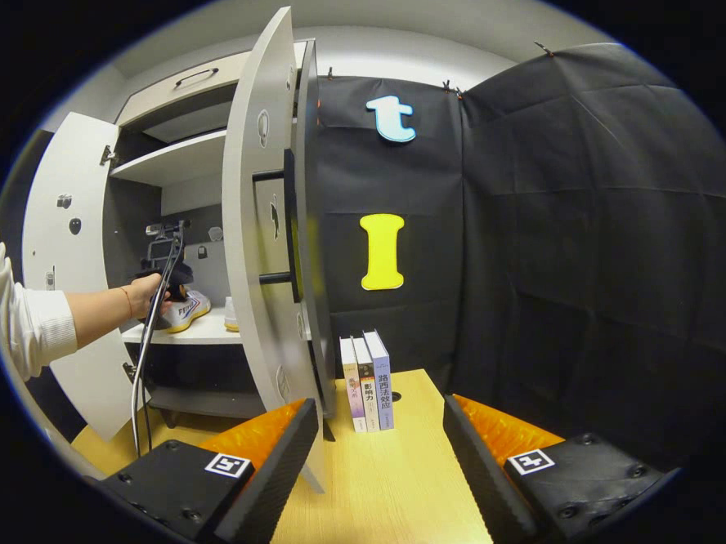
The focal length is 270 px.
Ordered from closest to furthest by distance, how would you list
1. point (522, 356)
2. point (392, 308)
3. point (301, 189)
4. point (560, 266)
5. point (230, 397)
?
point (301, 189) < point (230, 397) < point (560, 266) < point (522, 356) < point (392, 308)

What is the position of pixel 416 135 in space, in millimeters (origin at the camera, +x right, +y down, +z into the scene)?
(226, -692, 998)

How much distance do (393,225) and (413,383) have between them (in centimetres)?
67.8

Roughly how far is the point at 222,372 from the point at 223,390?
99 mm

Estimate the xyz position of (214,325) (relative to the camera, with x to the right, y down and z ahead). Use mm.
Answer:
(-341, 133, 518)

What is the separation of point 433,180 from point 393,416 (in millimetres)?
1014

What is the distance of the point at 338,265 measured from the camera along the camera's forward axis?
3.333 ft

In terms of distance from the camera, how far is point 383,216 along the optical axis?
1018 mm

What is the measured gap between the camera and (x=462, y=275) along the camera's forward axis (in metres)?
1.128

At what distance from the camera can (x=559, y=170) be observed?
1.945 feet

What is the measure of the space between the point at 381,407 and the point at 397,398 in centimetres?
16.5

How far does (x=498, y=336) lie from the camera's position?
95.9cm

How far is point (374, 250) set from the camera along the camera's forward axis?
3.390 ft

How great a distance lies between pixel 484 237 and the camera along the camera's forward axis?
1.000m

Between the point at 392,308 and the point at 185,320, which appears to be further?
the point at 392,308

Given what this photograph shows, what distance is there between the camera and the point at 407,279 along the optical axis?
3.535ft

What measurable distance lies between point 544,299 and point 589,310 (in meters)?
0.189

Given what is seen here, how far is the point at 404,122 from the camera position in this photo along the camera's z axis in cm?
98.0

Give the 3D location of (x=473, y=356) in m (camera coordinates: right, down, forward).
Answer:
(0.518, 0.448, 1.090)

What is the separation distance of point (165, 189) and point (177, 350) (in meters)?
0.591

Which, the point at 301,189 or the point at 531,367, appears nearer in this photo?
the point at 301,189

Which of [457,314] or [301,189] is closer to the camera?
[301,189]

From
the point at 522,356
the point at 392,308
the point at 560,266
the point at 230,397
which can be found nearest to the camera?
the point at 230,397
